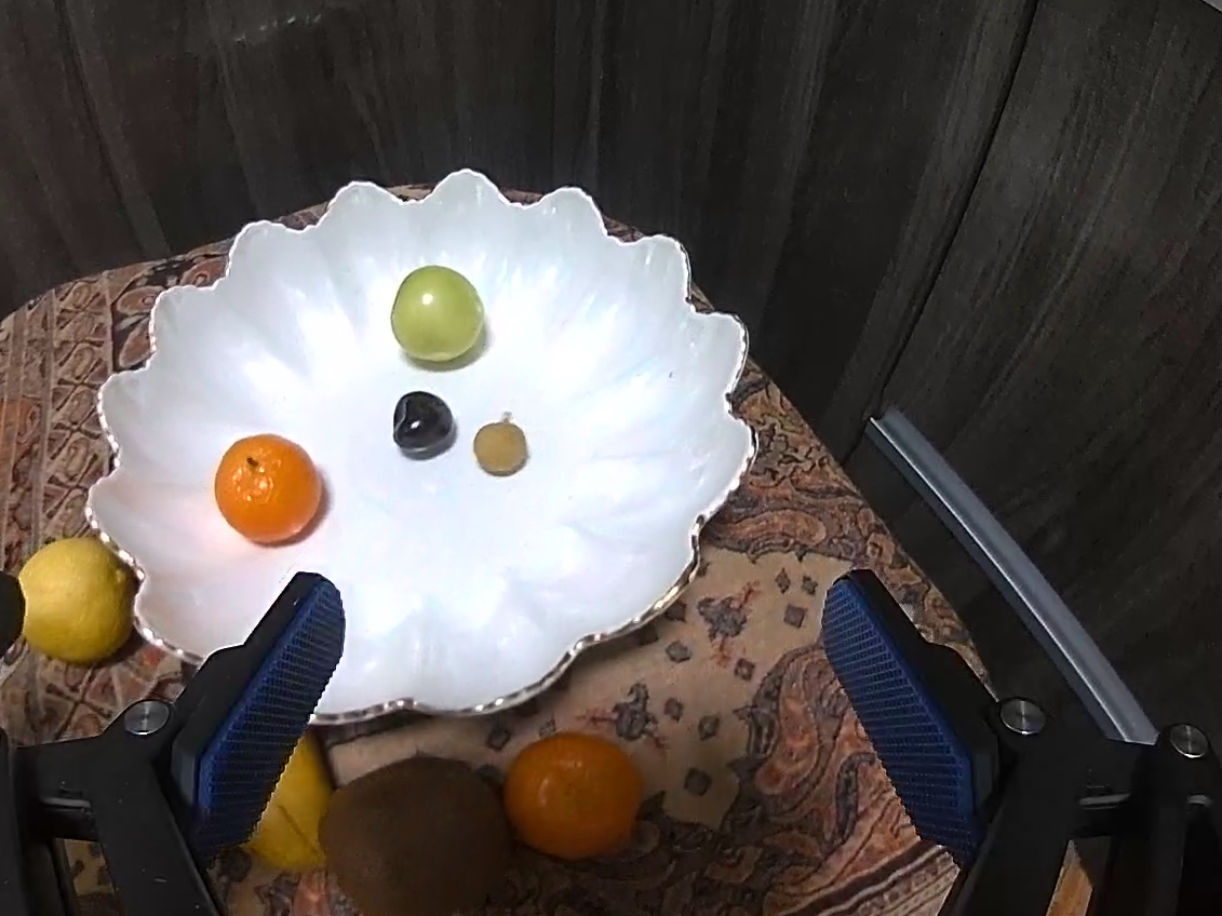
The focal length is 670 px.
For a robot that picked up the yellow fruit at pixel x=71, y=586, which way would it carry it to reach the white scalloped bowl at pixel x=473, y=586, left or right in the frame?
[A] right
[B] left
A
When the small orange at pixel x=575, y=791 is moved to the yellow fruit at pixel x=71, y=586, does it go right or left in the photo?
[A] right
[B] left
B
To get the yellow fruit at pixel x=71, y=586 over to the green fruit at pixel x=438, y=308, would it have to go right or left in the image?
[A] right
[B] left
A
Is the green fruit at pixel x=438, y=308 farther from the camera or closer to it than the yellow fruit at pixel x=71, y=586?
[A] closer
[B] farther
B
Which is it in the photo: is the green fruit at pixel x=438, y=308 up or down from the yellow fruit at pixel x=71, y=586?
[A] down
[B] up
B
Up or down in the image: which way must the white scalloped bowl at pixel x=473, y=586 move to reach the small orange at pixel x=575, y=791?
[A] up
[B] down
B
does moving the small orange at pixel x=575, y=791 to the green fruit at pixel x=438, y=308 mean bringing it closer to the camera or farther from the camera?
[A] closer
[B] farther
B
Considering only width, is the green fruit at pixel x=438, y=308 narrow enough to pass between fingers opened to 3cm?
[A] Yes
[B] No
B
